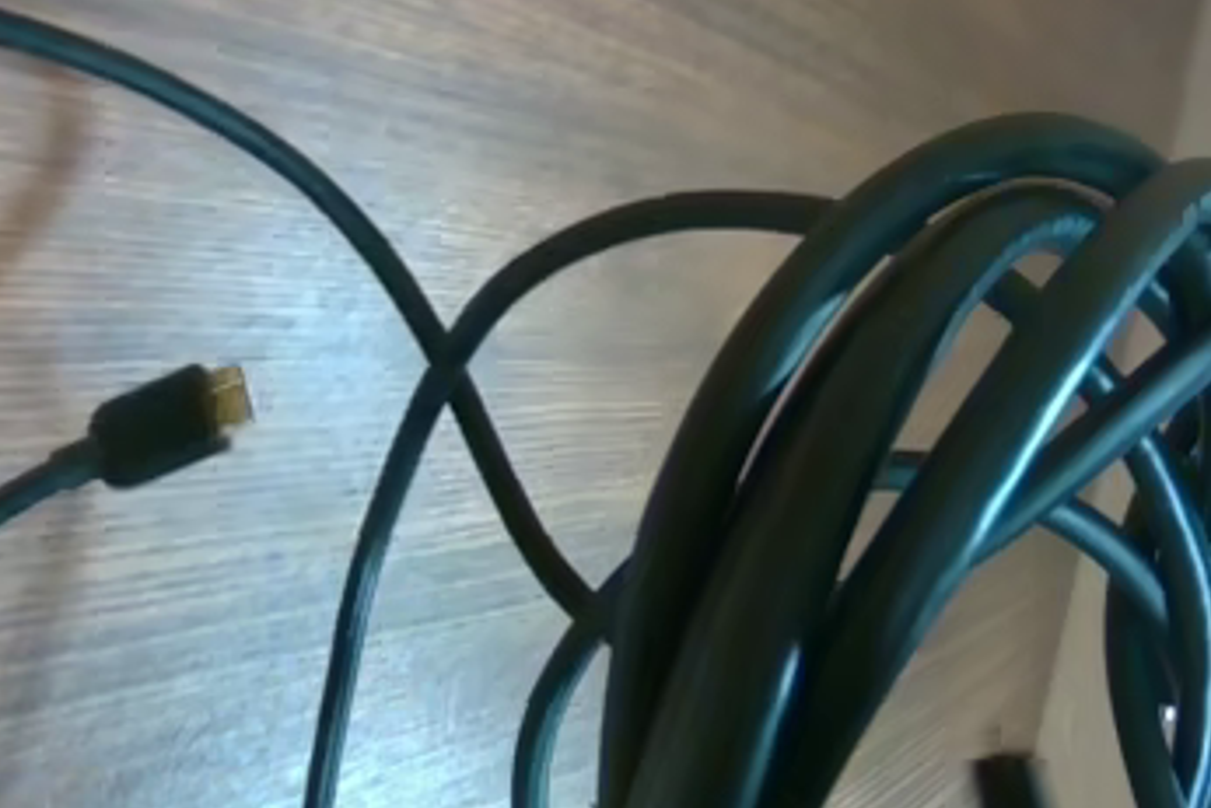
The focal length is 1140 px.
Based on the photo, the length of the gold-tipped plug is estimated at 1.1 inches.
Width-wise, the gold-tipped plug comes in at 0.6 inches.
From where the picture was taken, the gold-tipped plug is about 8.3 inches away.
